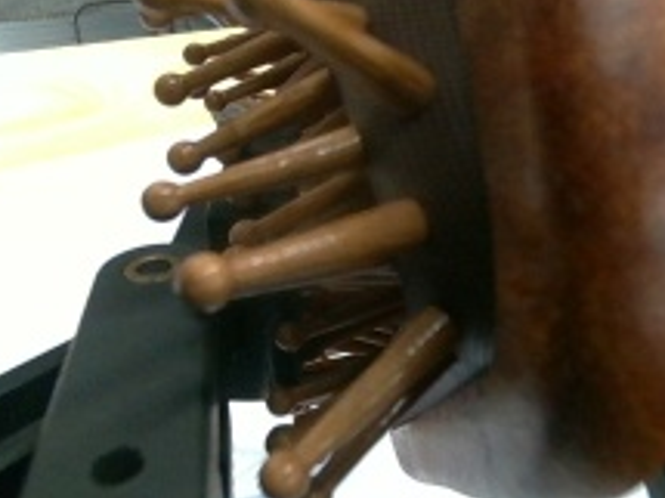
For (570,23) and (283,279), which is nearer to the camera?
(570,23)

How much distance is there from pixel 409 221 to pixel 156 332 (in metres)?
0.030

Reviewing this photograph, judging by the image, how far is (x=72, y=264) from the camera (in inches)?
13.39

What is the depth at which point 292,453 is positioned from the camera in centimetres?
7.0

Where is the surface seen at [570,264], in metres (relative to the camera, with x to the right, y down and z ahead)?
(0.019, 0.001, 0.053)

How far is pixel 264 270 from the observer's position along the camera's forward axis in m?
0.071

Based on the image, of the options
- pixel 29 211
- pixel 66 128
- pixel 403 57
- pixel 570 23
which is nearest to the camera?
pixel 570 23

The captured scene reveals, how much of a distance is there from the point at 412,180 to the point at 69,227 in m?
0.312

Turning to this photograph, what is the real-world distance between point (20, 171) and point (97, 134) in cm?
6.0

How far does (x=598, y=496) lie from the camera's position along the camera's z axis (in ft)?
0.201

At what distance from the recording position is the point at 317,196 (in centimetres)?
8.6

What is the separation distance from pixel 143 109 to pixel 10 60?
82mm

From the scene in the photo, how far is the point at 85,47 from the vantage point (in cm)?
45.0

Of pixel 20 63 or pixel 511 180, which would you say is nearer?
pixel 511 180

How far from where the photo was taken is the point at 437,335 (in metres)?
0.074

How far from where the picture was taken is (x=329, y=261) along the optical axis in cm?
7.3

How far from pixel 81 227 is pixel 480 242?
32.2 cm

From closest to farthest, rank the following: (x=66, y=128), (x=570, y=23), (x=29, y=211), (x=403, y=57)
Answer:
(x=570, y=23), (x=403, y=57), (x=29, y=211), (x=66, y=128)

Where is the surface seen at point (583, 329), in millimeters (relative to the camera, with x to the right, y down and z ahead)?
(21, 7, 54)

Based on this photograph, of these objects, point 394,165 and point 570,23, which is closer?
point 570,23

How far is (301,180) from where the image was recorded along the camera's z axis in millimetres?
85

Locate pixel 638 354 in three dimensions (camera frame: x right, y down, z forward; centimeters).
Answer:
(2.5, 0.8, 5.3)
